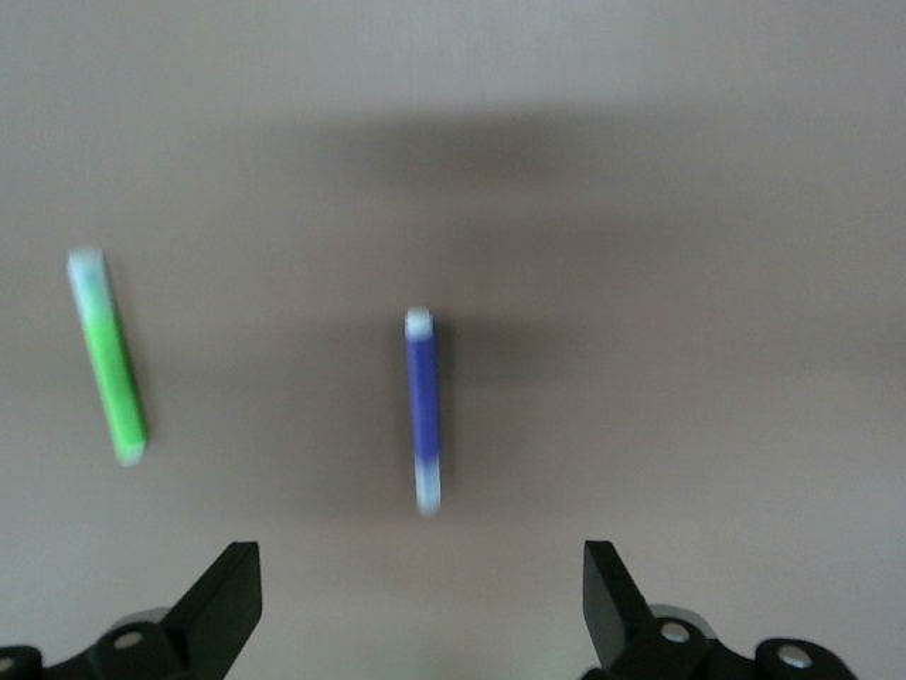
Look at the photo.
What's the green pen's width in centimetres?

1.9

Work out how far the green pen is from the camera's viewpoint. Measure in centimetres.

29.5

